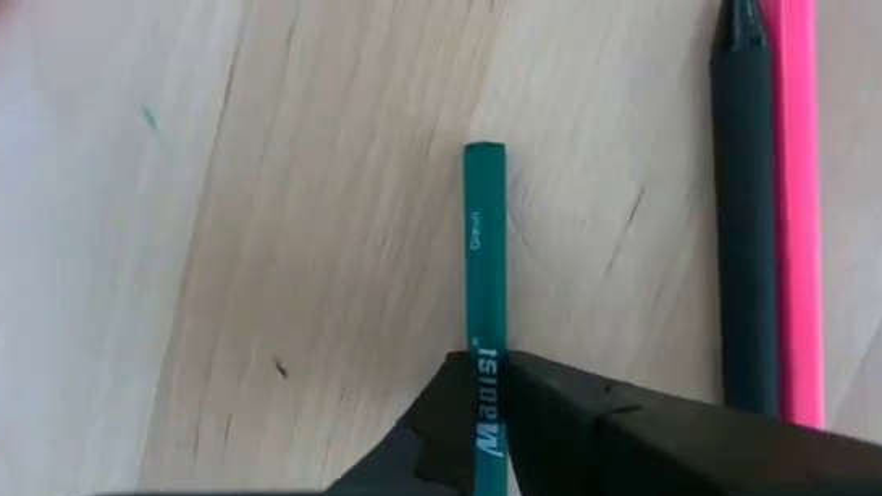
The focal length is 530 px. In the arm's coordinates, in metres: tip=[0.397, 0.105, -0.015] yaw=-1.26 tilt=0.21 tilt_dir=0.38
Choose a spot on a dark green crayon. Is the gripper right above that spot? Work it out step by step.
Dark green crayon: pixel (480, 243)
Spot straight below the gripper: (496, 378)
Error right in the picture ≈ -0.003 m
Error up in the picture ≈ 0.028 m
Picture right, in the arm's axes = (cos(yaw), sin(yaw)) = (cos(-1.26), sin(-1.26)) = (0.306, -0.952)
Picture up, in the arm's axes = (-sin(yaw), cos(yaw)) = (0.952, 0.306)
Move = error right × picture right + error up × picture up = -0.003 × (0.306, -0.952) + 0.028 × (0.952, 0.306) = (0.026, 0.011) m
Goal = tip + move = (0.397, 0.105) + (0.026, 0.011) = (0.423, 0.116) m
Length of the move = √(0.026² + 0.011²) = 0.028 m
Lined up (within 0.02 m)? 0.028 ≥ 0.02, so no
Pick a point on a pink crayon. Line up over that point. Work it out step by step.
Pink crayon: pixel (800, 194)
Spot straight below the gripper: (496, 378)
Error right in the picture ≈ 0.054 m
Error up in the picture ≈ 0.037 m
Picture right, in the arm's axes = (cos(yaw), sin(yaw)) = (cos(-1.26), sin(-1.26)) = (0.306, -0.952)
Picture up, in the arm's axes = (-sin(yaw), cos(yaw)) = (0.952, 0.306)
Move = error right × picture right + error up × picture up = 0.054 × (0.306, -0.952) + 0.037 × (0.952, 0.306) = (0.052, -0.040) m
Goal = tip + move = (0.397, 0.105) + (0.052, -0.040) = (0.449, 0.065) m
Length of the move = √(0.052² + (-0.040)²) = 0.066 m
Lined up to begin with (within 0.02 m)? 0.066 ≥ 0.02, so no
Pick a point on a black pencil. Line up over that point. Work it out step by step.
Black pencil: pixel (747, 194)
Spot straight below the gripper: (496, 378)
Error right in the picture ≈ 0.045 m
Error up in the picture ≈ 0.038 m
Picture right, in the arm's axes = (cos(yaw), sin(yaw)) = (cos(-1.26), sin(-1.26)) = (0.306, -0.952)
Picture up, in the arm's axes = (-sin(yaw), cos(yaw)) = (0.952, 0.306)
Move = error right × picture right + error up × picture up = 0.045 × (0.306, -0.952) + 0.038 × (0.952, 0.306) = (0.050, -0.031) m
Goal = tip + move = (0.397, 0.105) + (0.050, -0.031) = (0.447, 0.074) m
Length of the move = √(0.050² + (-0.031)²) = 0.059 m
Lined up to begin with (within 0.02 m)? 0.059 ≥ 0.02, so no
